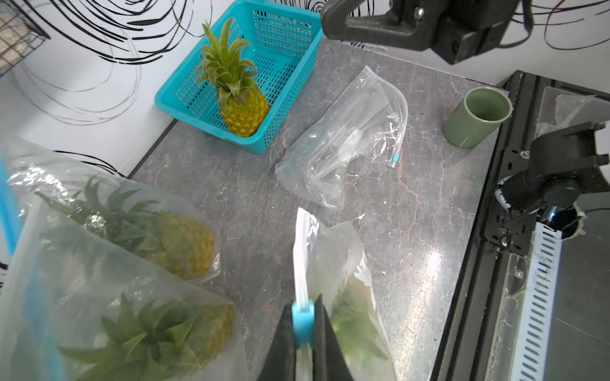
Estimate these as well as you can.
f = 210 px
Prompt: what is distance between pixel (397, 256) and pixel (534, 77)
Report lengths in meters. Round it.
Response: 0.53 meters.

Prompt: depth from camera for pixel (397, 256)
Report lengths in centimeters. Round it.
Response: 39 centimeters.

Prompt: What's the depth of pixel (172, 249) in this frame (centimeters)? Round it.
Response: 31 centimeters.

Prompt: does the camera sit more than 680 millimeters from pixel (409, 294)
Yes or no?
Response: No.

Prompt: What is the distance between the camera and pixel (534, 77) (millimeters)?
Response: 496 millimeters.

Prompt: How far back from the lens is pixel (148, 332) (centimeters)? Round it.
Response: 22 centimeters.

